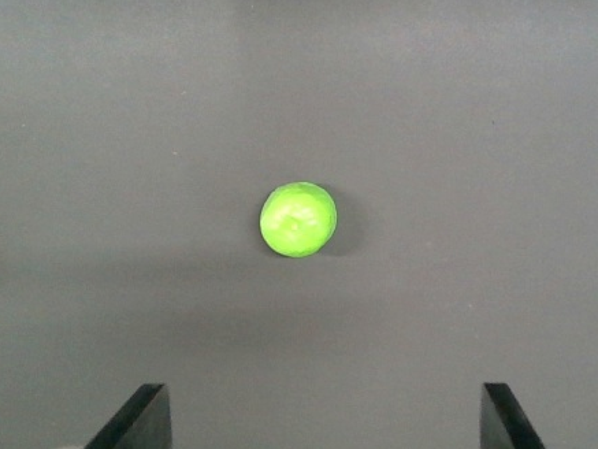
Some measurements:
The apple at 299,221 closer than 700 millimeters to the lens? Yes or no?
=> yes
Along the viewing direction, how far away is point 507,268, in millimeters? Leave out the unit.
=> 570
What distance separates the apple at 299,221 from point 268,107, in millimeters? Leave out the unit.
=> 132
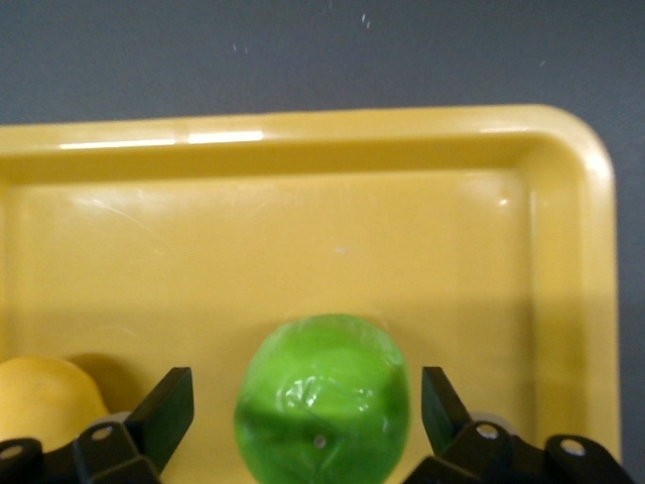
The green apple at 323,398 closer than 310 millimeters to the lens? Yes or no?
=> yes
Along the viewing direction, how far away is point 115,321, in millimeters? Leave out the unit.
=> 205
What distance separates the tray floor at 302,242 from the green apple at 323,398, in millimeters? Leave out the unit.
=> 85
